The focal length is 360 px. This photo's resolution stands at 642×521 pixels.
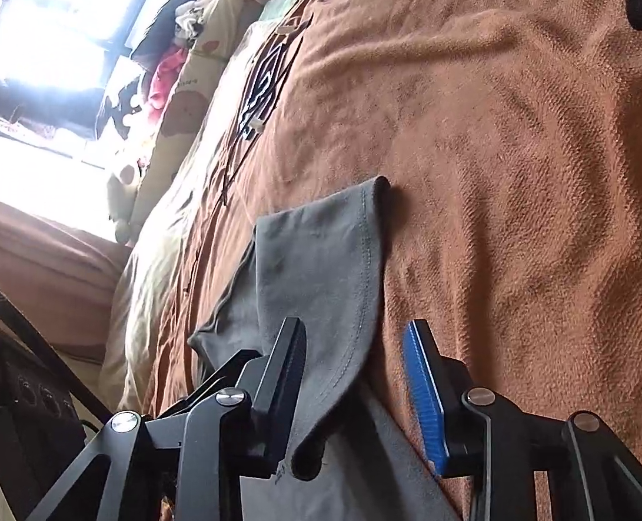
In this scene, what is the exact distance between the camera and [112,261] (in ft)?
4.60

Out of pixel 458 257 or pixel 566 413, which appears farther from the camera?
pixel 458 257

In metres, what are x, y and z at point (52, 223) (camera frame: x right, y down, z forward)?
(-1.140, -0.134, 1.237)

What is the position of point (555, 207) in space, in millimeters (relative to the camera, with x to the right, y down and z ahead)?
(108, -23, 144)

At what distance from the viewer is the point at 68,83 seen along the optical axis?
1315 mm

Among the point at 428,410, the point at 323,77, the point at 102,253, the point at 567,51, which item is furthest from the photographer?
the point at 102,253

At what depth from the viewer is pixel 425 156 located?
0.23 meters

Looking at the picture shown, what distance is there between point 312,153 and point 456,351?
0.789 feet

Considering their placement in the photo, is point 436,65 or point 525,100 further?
point 436,65

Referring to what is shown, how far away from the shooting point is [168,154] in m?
1.35

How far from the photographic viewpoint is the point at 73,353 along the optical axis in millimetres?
1573

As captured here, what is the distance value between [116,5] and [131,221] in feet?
4.59

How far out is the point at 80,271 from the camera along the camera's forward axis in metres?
1.37

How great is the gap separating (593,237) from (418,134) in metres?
0.15

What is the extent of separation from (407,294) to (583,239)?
0.12 metres

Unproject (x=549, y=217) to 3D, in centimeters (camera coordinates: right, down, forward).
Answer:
(10.6, -1.9, 14.6)

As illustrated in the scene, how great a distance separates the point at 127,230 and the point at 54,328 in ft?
2.27

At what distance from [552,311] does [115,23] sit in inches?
97.26

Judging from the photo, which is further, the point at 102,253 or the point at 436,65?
the point at 102,253

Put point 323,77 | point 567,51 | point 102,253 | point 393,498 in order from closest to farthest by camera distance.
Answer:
point 567,51
point 393,498
point 323,77
point 102,253

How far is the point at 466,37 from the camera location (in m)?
0.21

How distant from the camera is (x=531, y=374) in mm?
139

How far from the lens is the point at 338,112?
31.4cm
